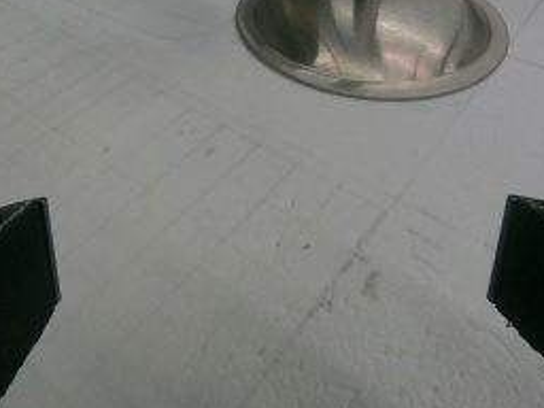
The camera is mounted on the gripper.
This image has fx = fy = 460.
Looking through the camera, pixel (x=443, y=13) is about 260 millimeters away.
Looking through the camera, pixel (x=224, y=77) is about 228 millimeters away.
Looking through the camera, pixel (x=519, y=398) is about 138 millimeters away.
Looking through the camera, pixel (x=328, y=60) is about 232 millimeters away.
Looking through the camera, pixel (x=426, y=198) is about 184 millimeters away.
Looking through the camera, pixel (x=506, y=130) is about 212 millimeters away.
